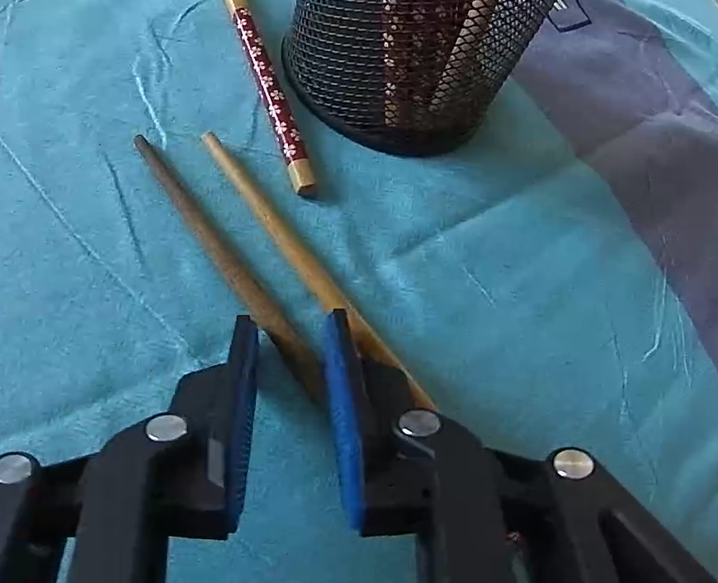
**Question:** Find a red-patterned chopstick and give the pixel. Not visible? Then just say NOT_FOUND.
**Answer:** 248,32

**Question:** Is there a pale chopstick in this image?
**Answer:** yes

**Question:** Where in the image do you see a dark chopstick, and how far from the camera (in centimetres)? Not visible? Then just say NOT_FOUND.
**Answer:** 215,238, 13.6 cm

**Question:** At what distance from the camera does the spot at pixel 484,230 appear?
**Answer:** About 16.5 cm from the camera.

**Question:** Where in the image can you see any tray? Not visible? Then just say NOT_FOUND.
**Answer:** NOT_FOUND

